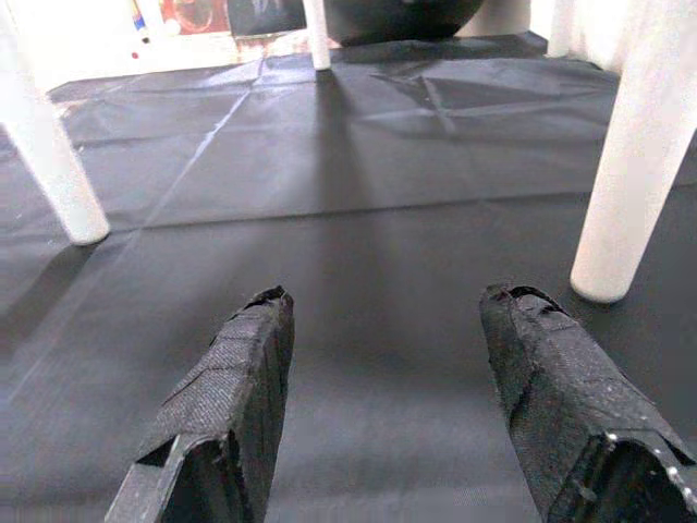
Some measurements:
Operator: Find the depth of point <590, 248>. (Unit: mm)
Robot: Close to 239 mm.
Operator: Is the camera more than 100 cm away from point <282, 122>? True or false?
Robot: false
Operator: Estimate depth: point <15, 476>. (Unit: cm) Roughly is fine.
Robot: Close to 19 cm.
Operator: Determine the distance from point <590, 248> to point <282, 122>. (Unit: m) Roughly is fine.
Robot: My estimate is 0.43 m.
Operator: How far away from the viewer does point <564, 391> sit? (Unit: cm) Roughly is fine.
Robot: About 7 cm.
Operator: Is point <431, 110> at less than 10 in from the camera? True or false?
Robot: false
